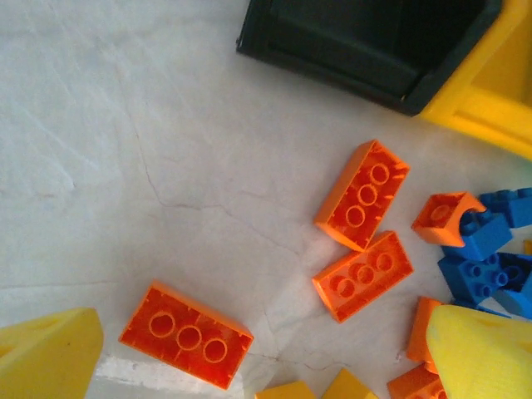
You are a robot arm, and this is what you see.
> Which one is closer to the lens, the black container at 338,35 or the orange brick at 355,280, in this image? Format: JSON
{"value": "black container"}
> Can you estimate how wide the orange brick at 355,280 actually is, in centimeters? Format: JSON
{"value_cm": 3.4}
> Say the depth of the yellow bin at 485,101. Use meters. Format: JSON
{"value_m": 0.203}
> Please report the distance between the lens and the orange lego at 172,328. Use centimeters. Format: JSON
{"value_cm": 17.0}
